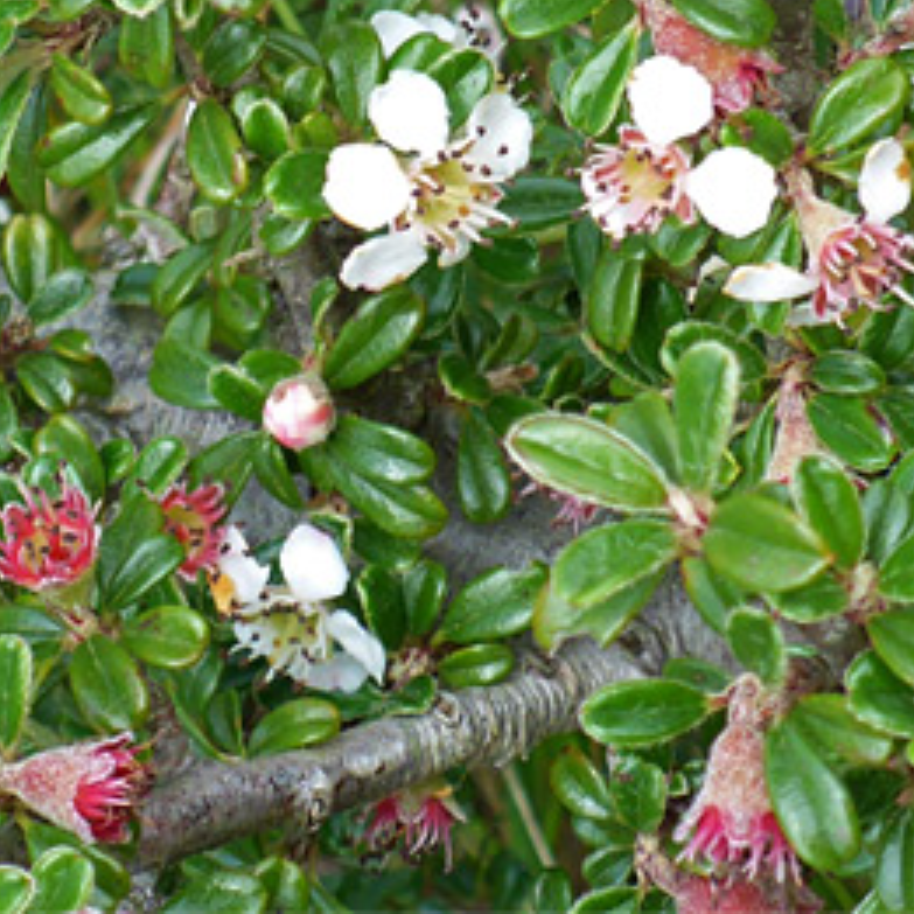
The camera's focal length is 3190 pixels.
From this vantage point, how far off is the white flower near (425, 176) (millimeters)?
153mm

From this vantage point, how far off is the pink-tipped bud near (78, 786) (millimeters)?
144mm

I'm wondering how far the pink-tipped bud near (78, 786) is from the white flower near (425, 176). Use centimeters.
3.3cm

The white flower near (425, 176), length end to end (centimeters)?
1.2cm

